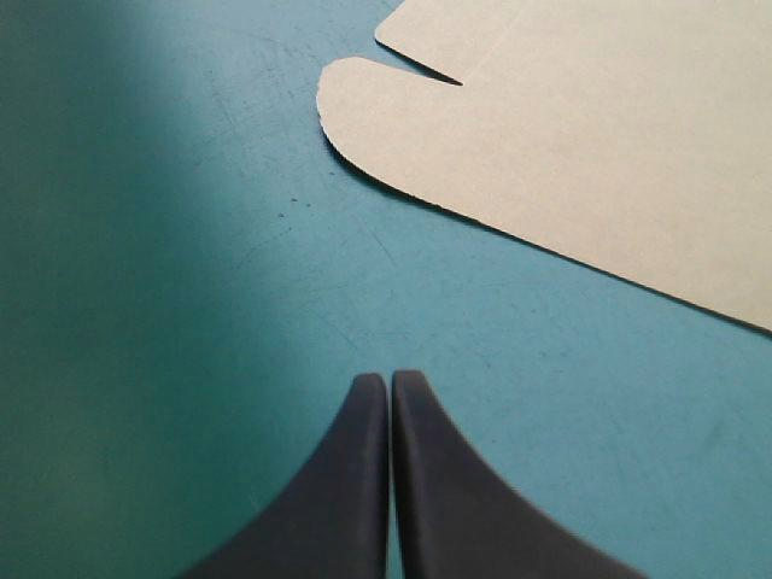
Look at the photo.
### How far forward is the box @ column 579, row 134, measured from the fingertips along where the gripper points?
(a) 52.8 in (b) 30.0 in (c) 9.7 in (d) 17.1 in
c

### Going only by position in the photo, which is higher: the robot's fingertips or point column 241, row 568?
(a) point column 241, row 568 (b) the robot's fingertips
b

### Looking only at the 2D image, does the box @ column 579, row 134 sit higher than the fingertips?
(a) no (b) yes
b

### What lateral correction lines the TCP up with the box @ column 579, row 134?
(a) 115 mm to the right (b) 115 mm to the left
a

